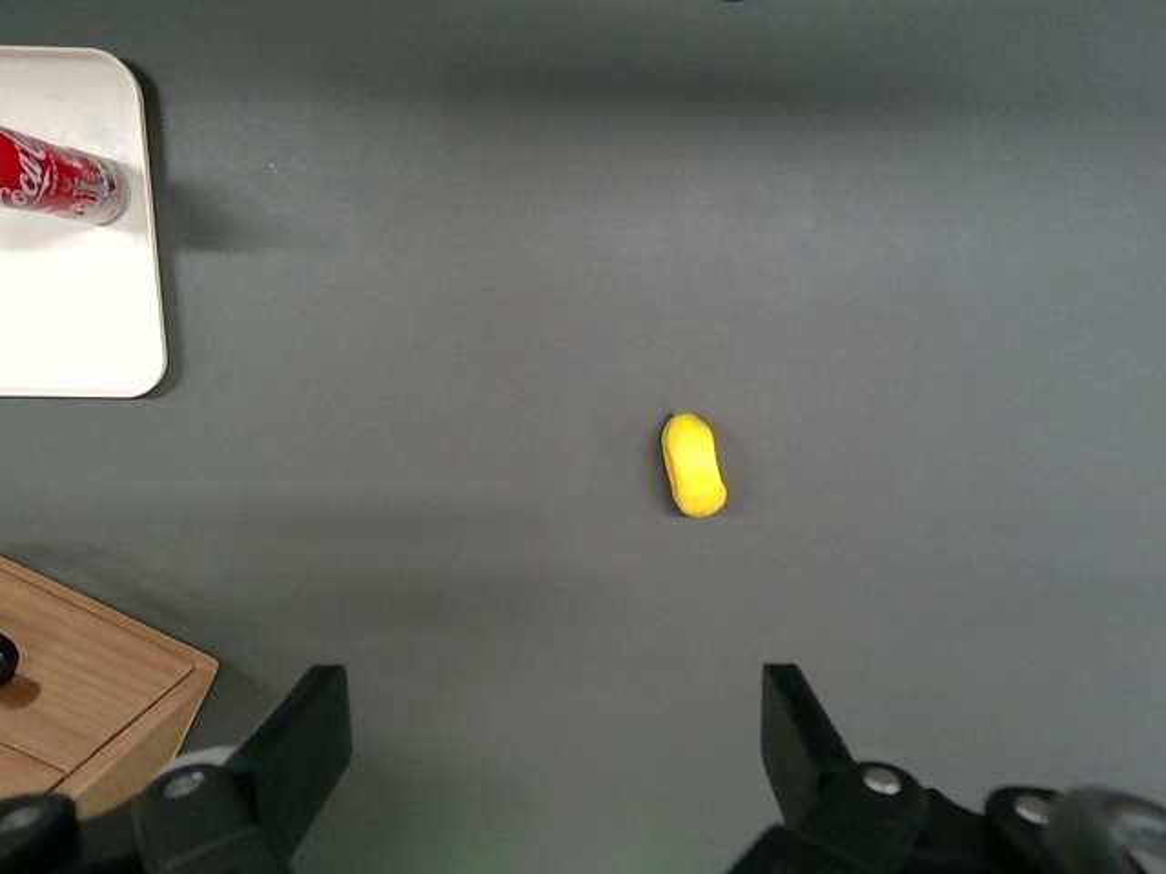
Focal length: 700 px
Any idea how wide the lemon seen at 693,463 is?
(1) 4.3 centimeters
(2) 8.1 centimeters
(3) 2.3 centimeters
1
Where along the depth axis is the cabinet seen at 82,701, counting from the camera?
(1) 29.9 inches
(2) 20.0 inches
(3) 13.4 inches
2
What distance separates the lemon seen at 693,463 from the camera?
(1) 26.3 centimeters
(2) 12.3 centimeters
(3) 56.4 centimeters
3
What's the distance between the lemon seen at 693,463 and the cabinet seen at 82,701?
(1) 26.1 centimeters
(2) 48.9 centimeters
2
